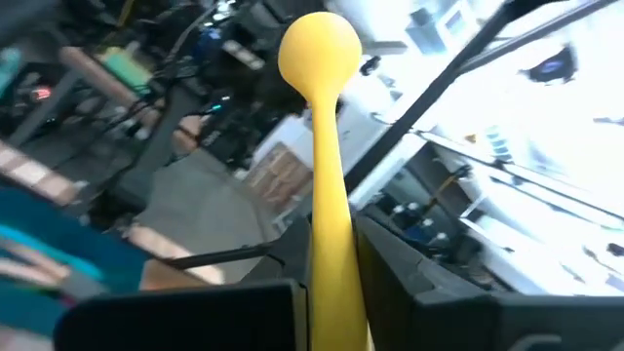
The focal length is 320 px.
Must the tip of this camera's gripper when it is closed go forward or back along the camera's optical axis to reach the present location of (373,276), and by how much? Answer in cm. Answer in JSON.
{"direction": "back", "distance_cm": 2.9}

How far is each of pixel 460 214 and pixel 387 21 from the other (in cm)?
314.2

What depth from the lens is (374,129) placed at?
15.739ft

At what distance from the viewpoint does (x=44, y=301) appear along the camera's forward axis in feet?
1.369

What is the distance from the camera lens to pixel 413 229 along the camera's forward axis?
5.098 metres

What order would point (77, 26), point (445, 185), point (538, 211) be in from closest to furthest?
point (77, 26) < point (538, 211) < point (445, 185)

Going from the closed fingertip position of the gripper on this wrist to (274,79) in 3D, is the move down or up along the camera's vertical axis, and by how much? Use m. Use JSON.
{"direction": "up", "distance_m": 0.137}

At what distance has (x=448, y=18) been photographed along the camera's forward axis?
267.1 cm

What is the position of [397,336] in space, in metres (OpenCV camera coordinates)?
(0.017, 0.033, 0.065)

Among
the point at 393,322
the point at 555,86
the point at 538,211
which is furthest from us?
the point at 538,211

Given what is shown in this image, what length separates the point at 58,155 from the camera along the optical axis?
1900 millimetres

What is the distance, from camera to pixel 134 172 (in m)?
0.612

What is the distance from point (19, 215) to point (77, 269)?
0.442 ft

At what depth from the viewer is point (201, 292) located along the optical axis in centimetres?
3.7

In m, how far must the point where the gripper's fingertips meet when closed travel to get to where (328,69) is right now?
0.075

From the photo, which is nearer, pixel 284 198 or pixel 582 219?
pixel 582 219

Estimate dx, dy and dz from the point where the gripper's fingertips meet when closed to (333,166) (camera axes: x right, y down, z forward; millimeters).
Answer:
(-3, -24, 6)

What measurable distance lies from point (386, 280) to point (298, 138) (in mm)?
5062

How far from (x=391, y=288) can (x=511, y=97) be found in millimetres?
3710

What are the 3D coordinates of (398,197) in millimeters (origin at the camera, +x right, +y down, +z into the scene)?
(1390, 311, 5209)

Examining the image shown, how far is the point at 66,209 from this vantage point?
2.071 feet

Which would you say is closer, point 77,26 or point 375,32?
point 77,26

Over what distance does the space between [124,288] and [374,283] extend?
0.641 meters

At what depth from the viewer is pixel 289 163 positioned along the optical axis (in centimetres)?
510.0

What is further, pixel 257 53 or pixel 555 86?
pixel 555 86

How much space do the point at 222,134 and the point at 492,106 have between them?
2821 mm

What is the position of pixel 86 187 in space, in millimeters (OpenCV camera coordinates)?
(-531, 21, 729)
